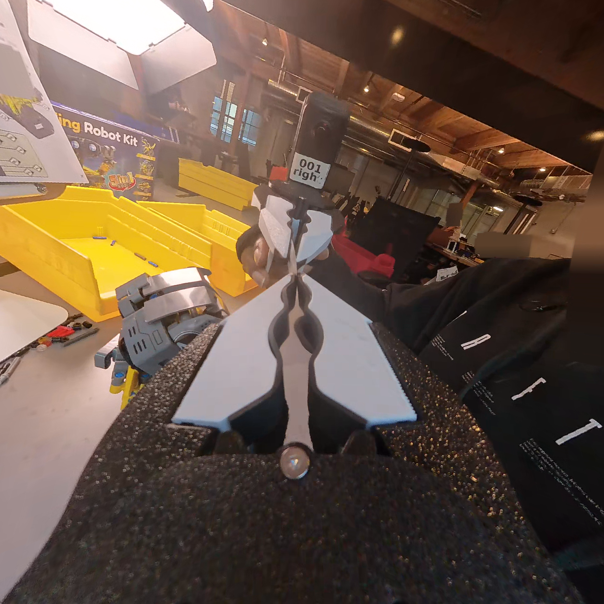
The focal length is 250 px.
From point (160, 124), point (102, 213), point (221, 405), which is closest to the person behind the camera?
point (221, 405)

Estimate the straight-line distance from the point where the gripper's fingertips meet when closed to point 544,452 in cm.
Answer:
25.7

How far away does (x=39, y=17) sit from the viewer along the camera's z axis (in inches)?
17.49

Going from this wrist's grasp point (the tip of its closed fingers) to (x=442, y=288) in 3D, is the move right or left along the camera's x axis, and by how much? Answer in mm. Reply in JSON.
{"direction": "right", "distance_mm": 228}

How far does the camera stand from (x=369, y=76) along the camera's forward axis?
14.969 ft

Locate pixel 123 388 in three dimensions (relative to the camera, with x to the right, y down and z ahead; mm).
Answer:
(-130, 63, 184)

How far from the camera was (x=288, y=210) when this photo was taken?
0.222 m

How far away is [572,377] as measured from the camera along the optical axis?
0.230m

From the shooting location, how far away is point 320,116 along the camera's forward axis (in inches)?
9.12

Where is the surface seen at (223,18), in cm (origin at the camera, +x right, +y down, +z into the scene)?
(-124.9, -451.3, 403.3)

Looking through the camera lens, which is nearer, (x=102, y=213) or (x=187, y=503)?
(x=187, y=503)

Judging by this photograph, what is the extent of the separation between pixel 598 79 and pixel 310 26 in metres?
3.340

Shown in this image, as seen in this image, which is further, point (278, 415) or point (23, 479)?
point (23, 479)

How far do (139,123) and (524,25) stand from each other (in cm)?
434.4

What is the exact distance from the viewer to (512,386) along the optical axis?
257 mm

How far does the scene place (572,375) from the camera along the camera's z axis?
231mm

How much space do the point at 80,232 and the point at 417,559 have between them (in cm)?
69.5

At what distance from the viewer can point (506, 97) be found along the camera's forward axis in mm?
3208

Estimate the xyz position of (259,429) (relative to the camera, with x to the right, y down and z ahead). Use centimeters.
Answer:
(-1.2, 3.5, 7.0)

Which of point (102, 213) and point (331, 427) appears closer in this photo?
point (331, 427)

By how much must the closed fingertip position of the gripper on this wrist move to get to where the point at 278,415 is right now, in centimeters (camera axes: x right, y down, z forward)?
(-0.7, 4.8, -7.8)

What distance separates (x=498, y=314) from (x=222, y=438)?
0.379 meters

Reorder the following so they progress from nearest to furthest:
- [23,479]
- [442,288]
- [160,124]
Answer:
[23,479] < [442,288] < [160,124]

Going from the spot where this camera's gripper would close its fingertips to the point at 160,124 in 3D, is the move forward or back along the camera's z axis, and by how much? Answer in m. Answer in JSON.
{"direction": "forward", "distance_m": 0.486}

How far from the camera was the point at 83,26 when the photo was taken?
501mm

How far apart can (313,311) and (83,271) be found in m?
0.343

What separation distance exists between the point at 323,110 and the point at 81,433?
368 millimetres
